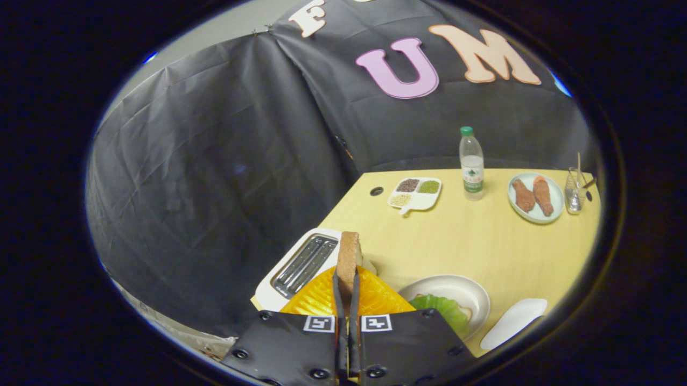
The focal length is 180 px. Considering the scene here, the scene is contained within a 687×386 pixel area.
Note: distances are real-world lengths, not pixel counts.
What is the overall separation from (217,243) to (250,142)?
0.53 metres

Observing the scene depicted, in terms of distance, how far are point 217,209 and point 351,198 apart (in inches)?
22.21

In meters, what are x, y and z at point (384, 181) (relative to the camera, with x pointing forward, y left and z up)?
(0.690, -0.164, 0.051)

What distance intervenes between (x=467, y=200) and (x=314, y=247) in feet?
1.40

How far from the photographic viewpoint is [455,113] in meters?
0.48

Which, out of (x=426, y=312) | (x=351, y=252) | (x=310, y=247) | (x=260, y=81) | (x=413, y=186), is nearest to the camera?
(x=426, y=312)

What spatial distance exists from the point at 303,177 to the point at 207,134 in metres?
0.53

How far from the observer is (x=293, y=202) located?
0.81 meters

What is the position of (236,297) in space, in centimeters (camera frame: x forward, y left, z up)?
(60.9, 54.9, -58.9)

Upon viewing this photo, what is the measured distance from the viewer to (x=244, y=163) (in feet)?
2.18

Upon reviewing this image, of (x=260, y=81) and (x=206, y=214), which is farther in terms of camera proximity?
(x=260, y=81)

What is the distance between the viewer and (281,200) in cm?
77.8

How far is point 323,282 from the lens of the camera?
0.350 feet

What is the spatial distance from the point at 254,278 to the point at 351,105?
1.04 metres

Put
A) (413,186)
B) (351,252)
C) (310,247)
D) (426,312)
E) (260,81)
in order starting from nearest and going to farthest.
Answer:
(426,312) → (351,252) → (310,247) → (413,186) → (260,81)

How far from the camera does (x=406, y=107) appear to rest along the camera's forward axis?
584 mm

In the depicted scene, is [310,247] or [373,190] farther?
[373,190]

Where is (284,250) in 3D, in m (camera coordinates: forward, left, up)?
(0.787, 0.294, -0.322)

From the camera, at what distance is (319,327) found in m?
0.06

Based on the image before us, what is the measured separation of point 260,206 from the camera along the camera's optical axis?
722mm

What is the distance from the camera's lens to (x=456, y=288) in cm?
22.9

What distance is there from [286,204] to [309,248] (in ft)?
1.73

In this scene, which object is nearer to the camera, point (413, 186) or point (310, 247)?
point (310, 247)
